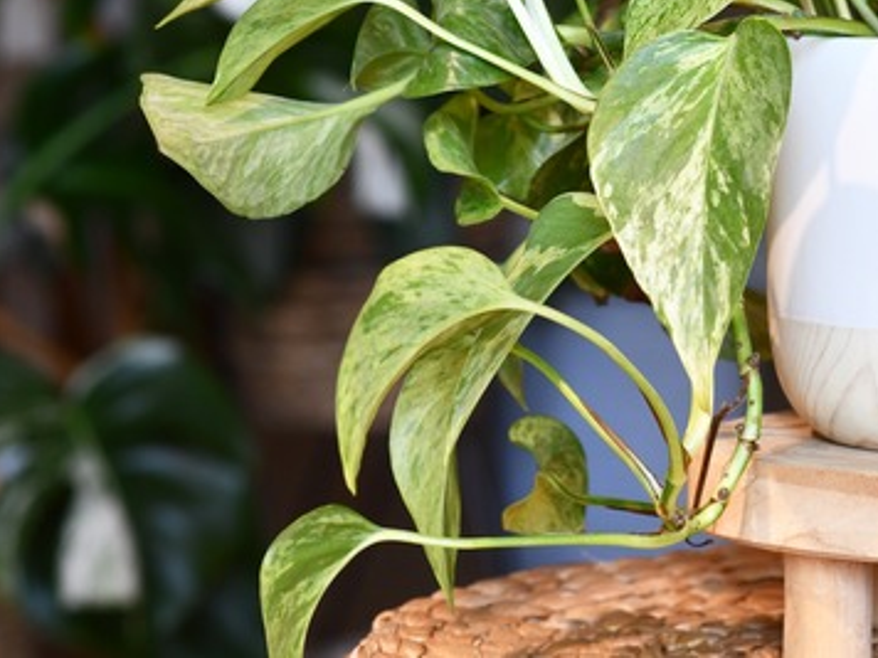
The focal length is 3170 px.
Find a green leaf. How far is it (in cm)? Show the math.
Position in the image: (694, 178)
Opposite edges: (689, 449), (699, 35)
Apparent size = sqrt((699 - 689)^2 + (449 - 35)^2) = 414 px
Physical size ≈ 11.7 cm
Distance = focal length * physical size / apparent size = 3170 * 11.7 / 414 = 89.6 cm
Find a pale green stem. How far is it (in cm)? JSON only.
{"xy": [489, 57], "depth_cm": 97.7}
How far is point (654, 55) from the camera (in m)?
0.903
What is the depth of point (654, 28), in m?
0.923
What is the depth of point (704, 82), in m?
0.902
